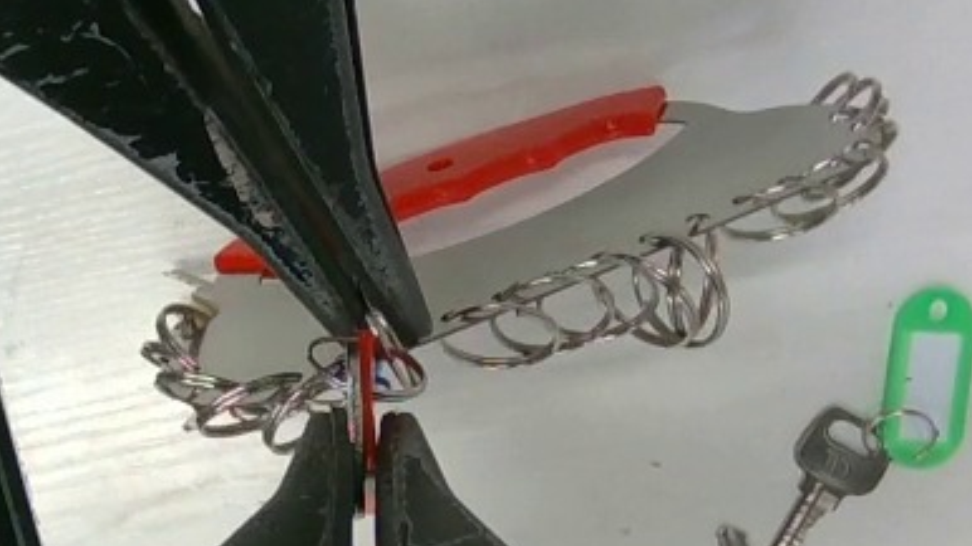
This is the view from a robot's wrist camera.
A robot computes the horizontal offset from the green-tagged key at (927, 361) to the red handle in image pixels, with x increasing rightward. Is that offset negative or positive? negative
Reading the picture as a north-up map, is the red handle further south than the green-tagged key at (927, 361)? no
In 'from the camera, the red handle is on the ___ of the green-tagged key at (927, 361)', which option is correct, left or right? left
